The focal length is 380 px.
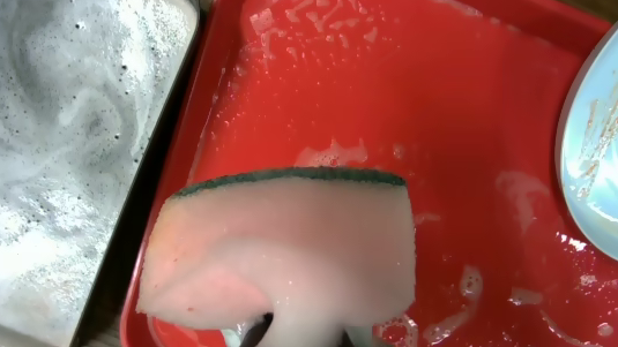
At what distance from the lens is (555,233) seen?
0.800 ft

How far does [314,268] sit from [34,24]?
0.221m

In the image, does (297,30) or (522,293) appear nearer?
(297,30)

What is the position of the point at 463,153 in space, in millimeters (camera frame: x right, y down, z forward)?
(94, -12, 231)

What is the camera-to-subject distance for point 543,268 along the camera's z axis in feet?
0.815

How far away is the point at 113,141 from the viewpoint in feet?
0.709

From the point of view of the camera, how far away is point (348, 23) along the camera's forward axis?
0.700 feet

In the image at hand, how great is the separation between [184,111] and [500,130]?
0.184 meters

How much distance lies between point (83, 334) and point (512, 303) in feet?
0.941

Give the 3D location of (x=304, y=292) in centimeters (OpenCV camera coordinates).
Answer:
(-0.1, 2.5, 7.9)

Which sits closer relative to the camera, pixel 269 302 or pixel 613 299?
pixel 269 302

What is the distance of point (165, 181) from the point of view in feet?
0.670

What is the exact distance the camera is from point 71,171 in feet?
0.713

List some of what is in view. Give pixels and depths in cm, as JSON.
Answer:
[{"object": "soapy pink sponge", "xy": [282, 247], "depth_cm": 8.1}]

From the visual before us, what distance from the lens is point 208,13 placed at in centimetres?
18.6

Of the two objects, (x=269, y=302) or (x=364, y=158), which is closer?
(x=269, y=302)

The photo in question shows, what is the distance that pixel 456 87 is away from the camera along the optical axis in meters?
0.223

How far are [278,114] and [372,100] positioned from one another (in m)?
0.055
